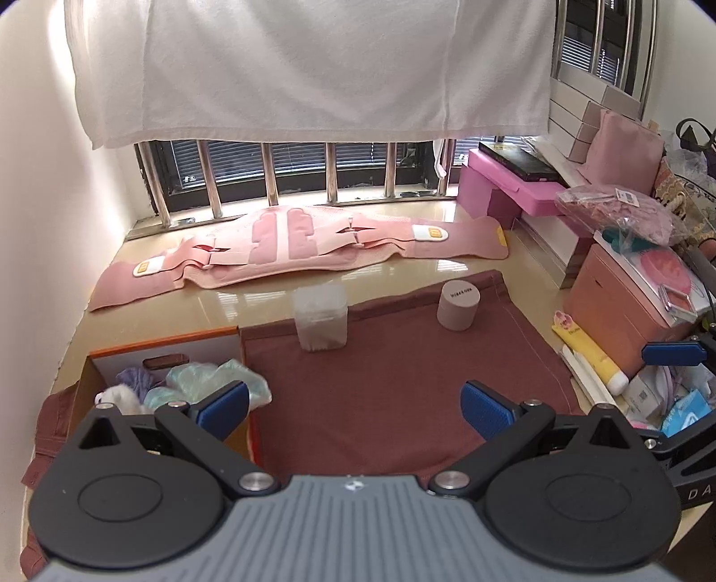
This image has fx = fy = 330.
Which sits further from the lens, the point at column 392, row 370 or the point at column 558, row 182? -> The point at column 558, row 182.
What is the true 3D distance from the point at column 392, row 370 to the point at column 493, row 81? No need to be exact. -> ~0.58 meters.
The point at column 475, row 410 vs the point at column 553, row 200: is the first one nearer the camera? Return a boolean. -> True
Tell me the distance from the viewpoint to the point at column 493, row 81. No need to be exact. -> ~0.52 meters.
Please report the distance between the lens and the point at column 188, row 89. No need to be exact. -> ~0.44 meters.
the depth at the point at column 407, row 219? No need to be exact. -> ~0.68 meters.
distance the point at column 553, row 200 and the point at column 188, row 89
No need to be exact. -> ~0.67 meters.
